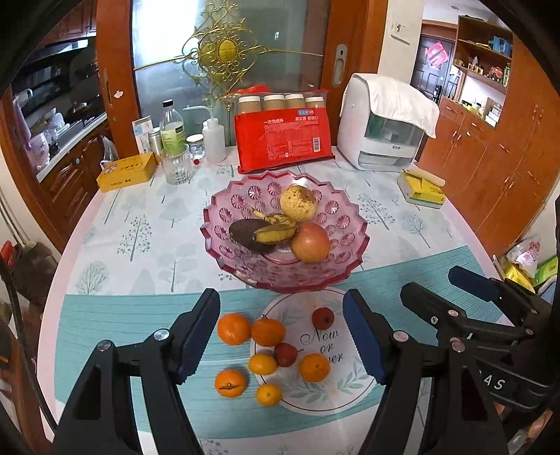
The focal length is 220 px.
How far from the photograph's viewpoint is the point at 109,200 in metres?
0.462

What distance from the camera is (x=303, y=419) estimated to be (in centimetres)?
20.8

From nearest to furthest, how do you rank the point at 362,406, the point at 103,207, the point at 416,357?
the point at 416,357, the point at 362,406, the point at 103,207

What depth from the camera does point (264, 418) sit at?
0.678 ft

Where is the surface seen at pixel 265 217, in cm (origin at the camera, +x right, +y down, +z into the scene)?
(-2.6, -3.7, 41.0)

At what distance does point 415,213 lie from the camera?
1.640ft

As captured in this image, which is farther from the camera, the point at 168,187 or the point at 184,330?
the point at 168,187

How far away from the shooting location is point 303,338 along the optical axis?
288 mm

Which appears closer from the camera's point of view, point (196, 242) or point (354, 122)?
point (196, 242)

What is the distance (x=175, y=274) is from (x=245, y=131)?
0.360 m

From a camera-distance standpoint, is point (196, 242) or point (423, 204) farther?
point (423, 204)

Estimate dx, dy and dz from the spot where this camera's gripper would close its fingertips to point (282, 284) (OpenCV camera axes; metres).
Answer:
(0.005, 0.027, 0.148)

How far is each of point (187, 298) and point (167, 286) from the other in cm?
4.5

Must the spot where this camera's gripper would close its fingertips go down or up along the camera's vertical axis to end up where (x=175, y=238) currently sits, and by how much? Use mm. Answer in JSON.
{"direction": "up", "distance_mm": 32}

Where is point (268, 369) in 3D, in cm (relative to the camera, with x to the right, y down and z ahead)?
(-1.3, 16.8, 23.6)

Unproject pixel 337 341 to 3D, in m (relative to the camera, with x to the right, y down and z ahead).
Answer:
(0.088, 0.155, 0.286)

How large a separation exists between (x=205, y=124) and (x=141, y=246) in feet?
1.265

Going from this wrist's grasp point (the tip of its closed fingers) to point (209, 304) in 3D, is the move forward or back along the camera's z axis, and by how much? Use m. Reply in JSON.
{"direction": "back", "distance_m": 0.026}

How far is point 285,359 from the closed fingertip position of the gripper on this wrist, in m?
0.165

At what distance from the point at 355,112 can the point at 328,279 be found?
490mm

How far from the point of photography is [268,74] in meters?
0.535

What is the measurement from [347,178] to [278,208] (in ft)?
0.838

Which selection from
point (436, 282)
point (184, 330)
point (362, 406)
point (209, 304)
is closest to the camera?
point (184, 330)

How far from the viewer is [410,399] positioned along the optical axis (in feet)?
0.141

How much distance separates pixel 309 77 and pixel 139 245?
2.267 ft

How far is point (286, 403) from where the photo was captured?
22.4 cm

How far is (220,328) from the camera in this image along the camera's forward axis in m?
0.260
